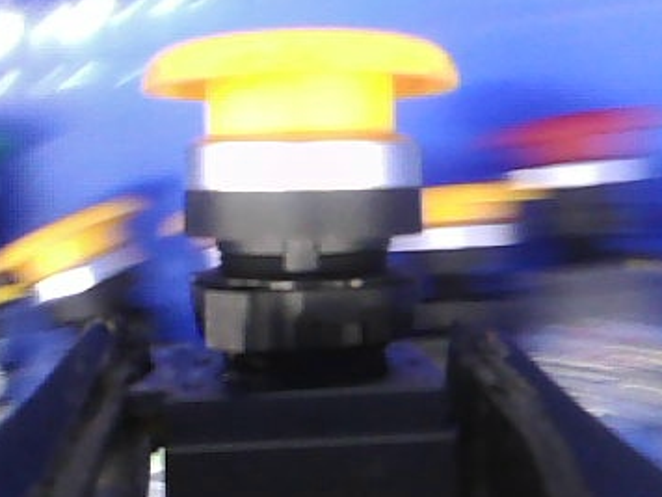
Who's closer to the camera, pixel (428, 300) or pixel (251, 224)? pixel (251, 224)
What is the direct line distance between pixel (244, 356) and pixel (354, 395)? about 1.5 centimeters
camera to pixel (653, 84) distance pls about 25.2 centimeters
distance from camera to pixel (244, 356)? about 10.3 centimeters
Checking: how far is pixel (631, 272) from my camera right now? about 22.4 centimeters
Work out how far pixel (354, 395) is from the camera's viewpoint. about 9.4 centimeters
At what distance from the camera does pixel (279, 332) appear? about 9.9 centimeters
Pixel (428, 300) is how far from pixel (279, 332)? about 12.9 centimeters
